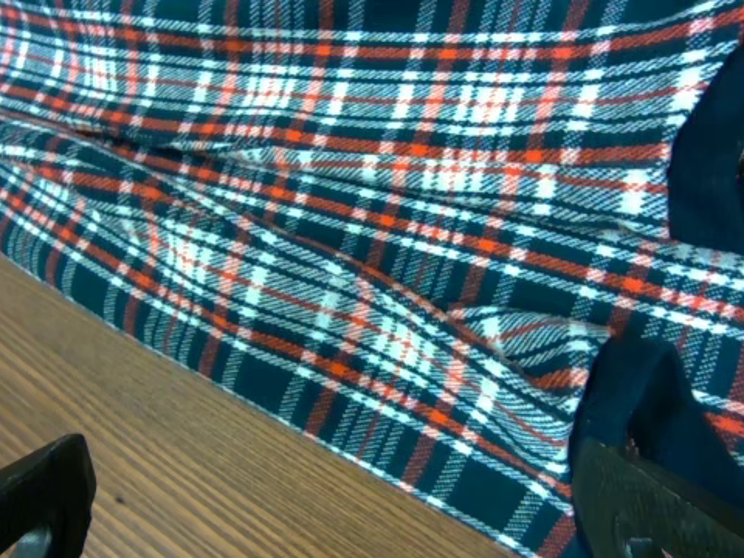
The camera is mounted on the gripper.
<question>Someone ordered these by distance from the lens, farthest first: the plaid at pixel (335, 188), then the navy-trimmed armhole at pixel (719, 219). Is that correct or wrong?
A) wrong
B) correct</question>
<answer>B) correct</answer>
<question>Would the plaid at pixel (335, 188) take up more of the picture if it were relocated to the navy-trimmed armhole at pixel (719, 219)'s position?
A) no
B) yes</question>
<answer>B) yes</answer>
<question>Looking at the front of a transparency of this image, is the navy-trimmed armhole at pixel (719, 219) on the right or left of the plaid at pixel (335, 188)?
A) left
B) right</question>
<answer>B) right</answer>
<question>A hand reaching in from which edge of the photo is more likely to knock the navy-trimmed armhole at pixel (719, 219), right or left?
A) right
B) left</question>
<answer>A) right</answer>
